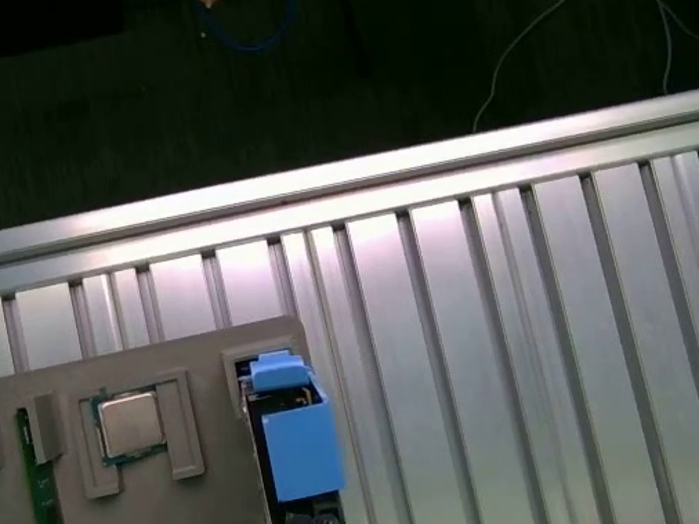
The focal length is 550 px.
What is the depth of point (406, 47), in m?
1.167
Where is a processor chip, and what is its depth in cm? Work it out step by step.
Pixel: (129, 426)
Edge pixels: (124, 395), (137, 456)
Apparent span = sqrt((137 - 124)**2 + (456 - 395)**2) = 62 px
Actual span ~ 3.4 cm
Depth = focal length * actual span / apparent span = 550 * 3.4 / 62 = 30.2 cm
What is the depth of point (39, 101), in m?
1.116
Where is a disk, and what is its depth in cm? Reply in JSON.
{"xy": [299, 445], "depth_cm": 16.1}
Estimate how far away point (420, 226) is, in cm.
32.7
